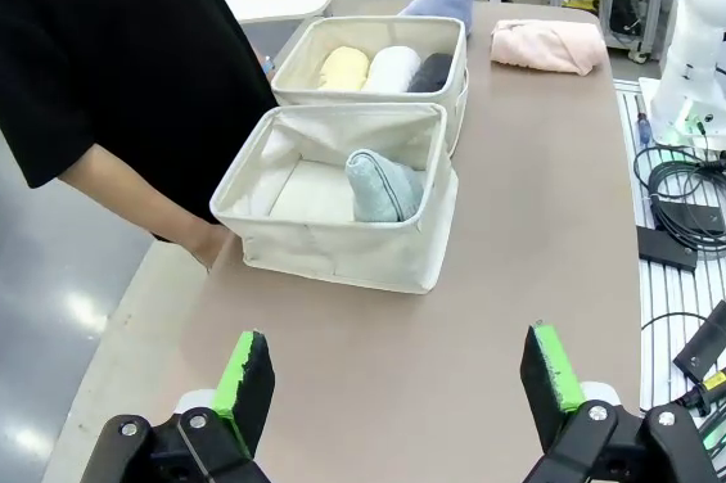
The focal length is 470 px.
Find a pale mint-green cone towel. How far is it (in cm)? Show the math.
Position in the image: (383, 184)
Endpoints: (384, 157), (384, 222)
Size in the image = 222 − 157 = 65 px
Actual size ≈ 7.4 cm
Depth = focal length × actual size ÷ size in the image = 470 × 7.4 ÷ 65 = 53.5 cm
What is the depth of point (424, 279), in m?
0.581
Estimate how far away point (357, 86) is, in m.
0.768
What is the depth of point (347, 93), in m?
0.651
